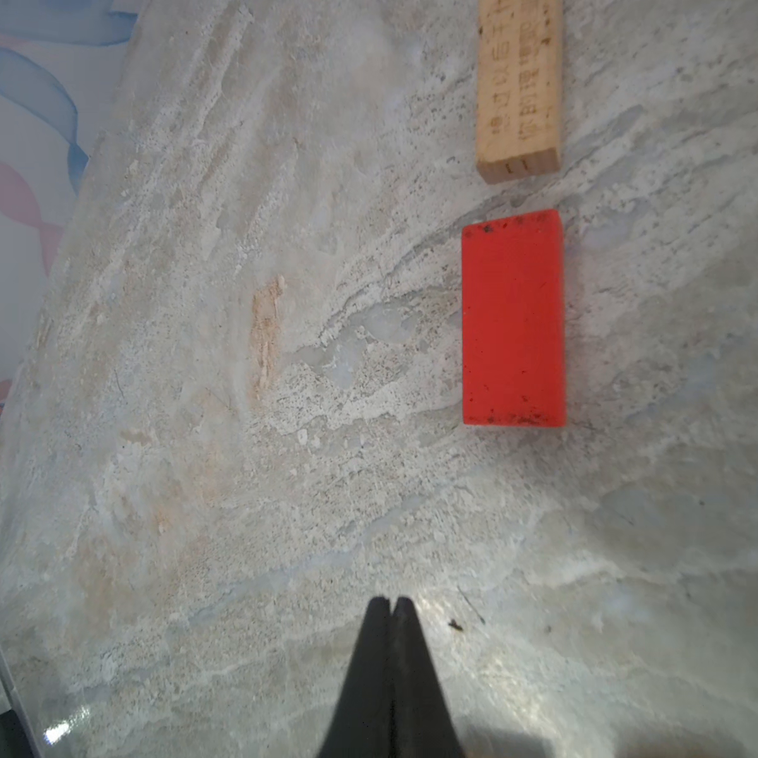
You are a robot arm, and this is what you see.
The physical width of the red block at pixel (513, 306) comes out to 0.03 m.
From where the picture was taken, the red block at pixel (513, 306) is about 0.13 m away.
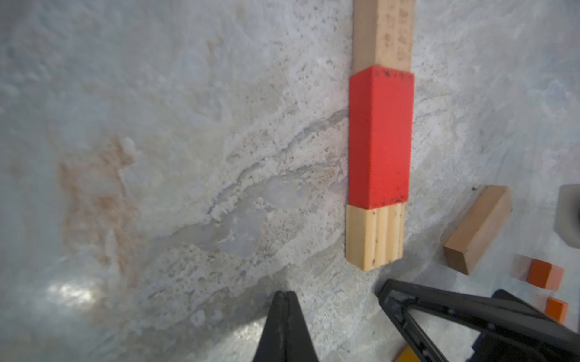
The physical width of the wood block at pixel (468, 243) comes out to 0.03 m.
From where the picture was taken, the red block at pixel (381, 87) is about 0.09 m away.
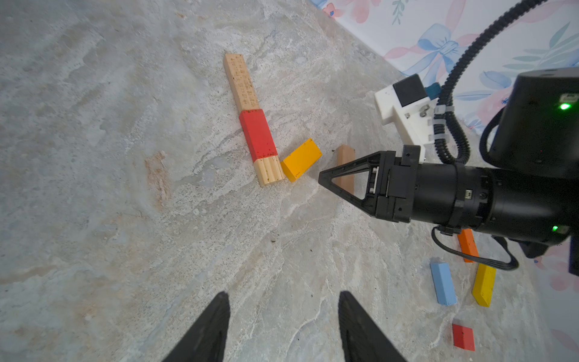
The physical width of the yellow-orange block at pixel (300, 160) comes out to 0.03 m.
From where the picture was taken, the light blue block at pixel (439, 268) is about 0.35 m away.
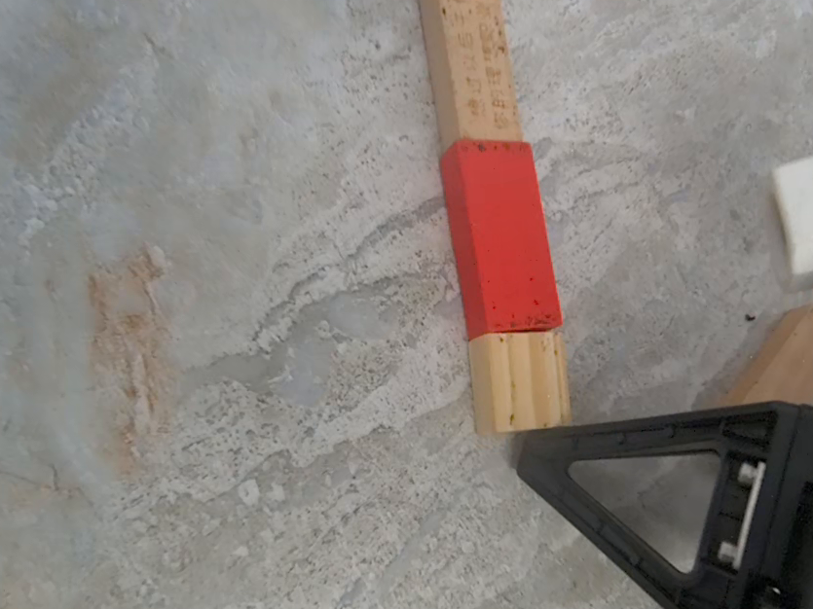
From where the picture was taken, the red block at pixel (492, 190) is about 0.21 m away.
